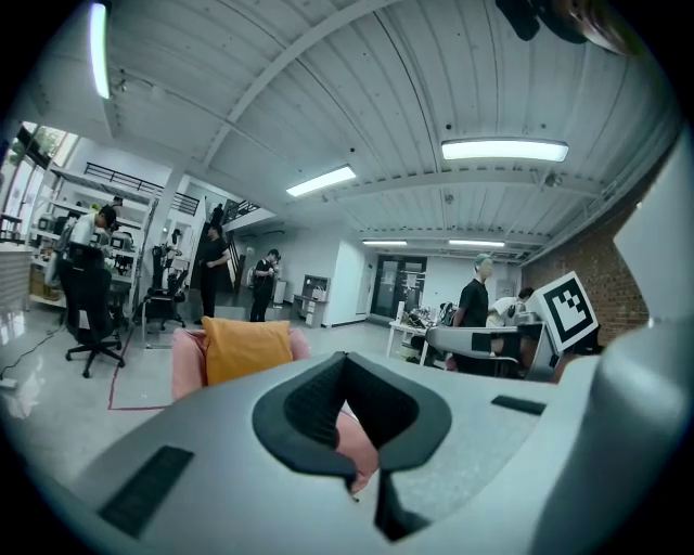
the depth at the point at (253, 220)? 463.0 centimeters
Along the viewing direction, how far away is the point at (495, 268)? 402.7 centimeters
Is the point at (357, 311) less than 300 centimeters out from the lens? No
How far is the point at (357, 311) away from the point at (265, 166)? 460.5 centimeters
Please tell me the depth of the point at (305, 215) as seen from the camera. 417.1 centimeters
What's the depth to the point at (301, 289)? 468.5 centimeters
